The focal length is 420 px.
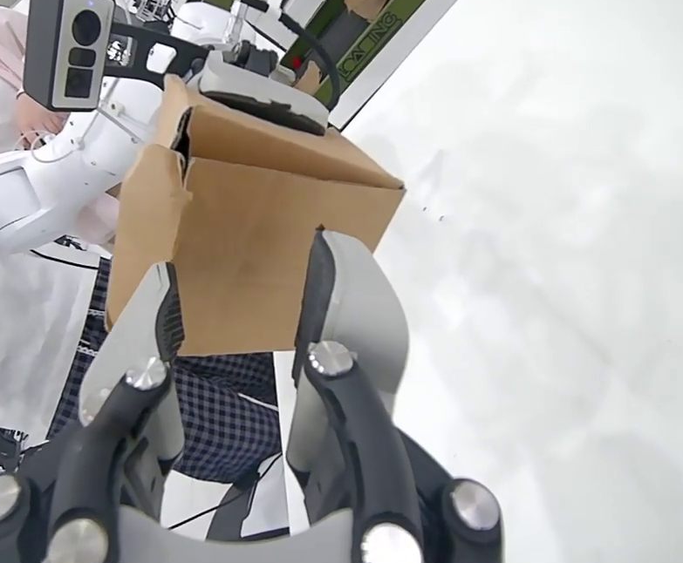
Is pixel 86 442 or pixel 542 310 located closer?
pixel 86 442

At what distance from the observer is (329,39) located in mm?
1073

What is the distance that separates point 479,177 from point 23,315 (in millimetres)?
691

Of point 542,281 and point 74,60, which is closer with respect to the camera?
point 74,60

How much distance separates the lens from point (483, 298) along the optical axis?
33.0cm

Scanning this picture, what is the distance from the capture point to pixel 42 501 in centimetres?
6.3

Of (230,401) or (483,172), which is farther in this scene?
(230,401)

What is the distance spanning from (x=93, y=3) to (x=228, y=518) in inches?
36.45

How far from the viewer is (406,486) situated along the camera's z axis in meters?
0.070

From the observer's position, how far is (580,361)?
26.9cm

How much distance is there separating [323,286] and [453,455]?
250 millimetres

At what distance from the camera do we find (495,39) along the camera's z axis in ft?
1.299

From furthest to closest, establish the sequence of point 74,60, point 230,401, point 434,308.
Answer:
point 230,401 → point 434,308 → point 74,60

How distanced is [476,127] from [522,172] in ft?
0.239

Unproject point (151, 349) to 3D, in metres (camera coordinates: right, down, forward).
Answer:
(-0.042, 0.016, 0.087)

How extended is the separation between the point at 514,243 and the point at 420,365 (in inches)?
4.60

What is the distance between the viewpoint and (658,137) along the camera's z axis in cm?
27.3

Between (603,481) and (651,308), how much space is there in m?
0.095

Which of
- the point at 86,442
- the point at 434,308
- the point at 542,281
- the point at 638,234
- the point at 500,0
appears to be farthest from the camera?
the point at 500,0

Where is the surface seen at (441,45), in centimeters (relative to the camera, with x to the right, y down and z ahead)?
(10.4, -24.7, 45.0)

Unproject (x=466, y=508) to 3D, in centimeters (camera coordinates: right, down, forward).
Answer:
(2.0, 3.7, 7.2)

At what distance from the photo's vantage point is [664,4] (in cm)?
28.9

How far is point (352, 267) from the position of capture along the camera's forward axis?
0.105 metres
